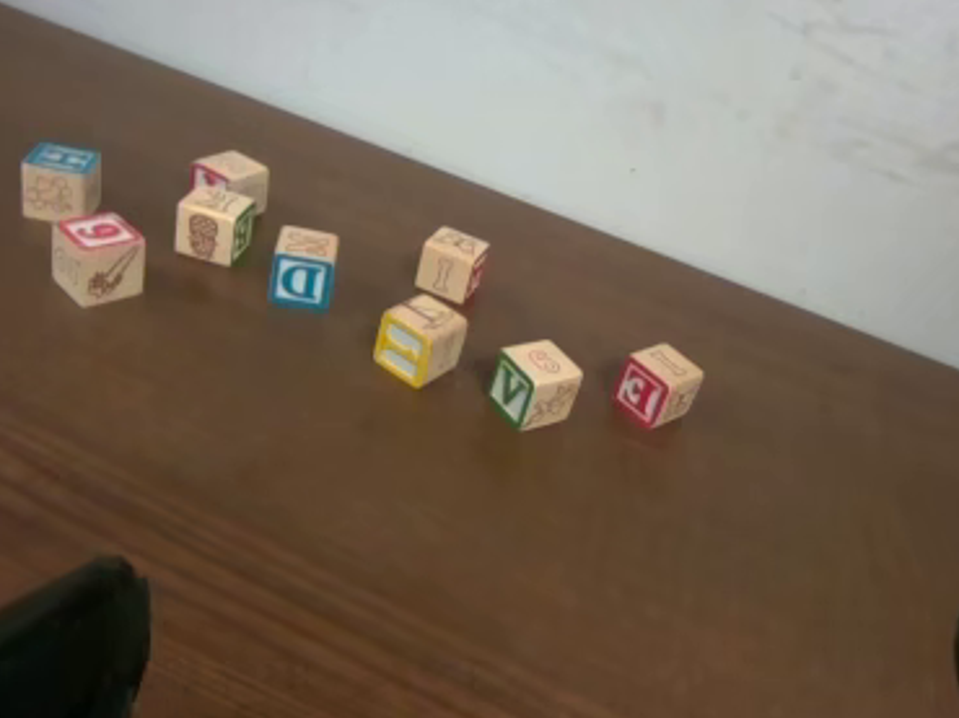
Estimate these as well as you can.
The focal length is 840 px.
In a left-right mirrored copy of the photo, which side of the cube at (99, 247) is the light-wood block at (657, 387) on, right or left?
left

Is there more horizontal room between the cube at (99, 247) and the left edge of the photo than between it and the right edge?
no

With y measured downward from the top of the image, whose center has the lower y number, the cube at (99, 247) or the light-wood block at (657, 387)?
the cube

Suppose the planner flips the frame vertically. Which side, right or left, holds the light-wood block at (657, 387)?
right

